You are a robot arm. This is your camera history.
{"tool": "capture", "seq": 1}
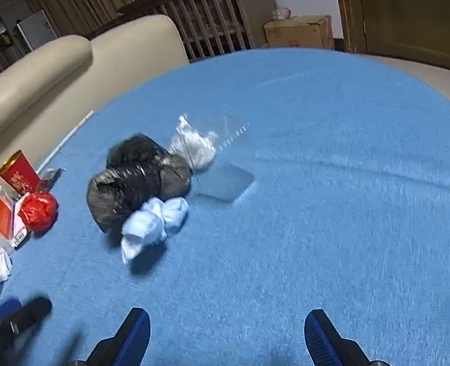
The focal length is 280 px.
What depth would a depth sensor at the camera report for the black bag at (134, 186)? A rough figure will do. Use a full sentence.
In camera coordinates, the black bag at (134, 186) has a depth of 234 mm.
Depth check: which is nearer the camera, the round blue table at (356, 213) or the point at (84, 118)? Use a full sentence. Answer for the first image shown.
Between the round blue table at (356, 213) and the point at (84, 118), the one more in the foreground is the round blue table at (356, 213).
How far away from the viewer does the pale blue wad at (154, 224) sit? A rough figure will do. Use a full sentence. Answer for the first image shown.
The distance between the lens and the pale blue wad at (154, 224) is 212 mm.
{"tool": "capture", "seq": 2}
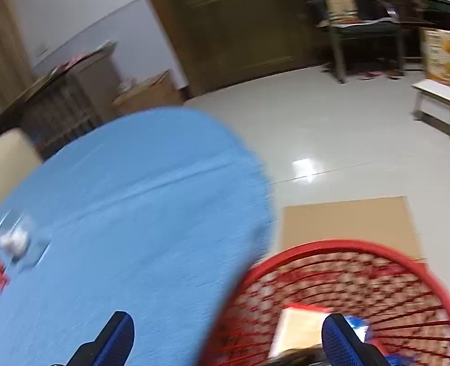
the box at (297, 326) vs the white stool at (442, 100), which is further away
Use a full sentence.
Comparing the white stool at (442, 100) and the box at (297, 326), the more distant object is the white stool.
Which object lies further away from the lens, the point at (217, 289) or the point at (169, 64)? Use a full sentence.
Depth comparison of the point at (217, 289) and the point at (169, 64): the farther is the point at (169, 64).
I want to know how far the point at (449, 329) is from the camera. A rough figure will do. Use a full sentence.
In camera coordinates, the point at (449, 329) has a depth of 154 mm.
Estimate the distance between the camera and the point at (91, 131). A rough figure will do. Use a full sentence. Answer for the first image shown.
Seen from the camera, the point at (91, 131) lies at a depth of 564 mm.
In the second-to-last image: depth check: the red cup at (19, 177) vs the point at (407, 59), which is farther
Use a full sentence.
Checking the red cup at (19, 177) against the point at (407, 59), the farther from the camera turns out to be the point at (407, 59).
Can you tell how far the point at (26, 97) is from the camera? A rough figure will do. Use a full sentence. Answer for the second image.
The point at (26, 97) has a depth from the camera of 1784 mm.
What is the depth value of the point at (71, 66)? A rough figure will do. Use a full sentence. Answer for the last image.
The point at (71, 66) lies at roughly 1760 mm from the camera.
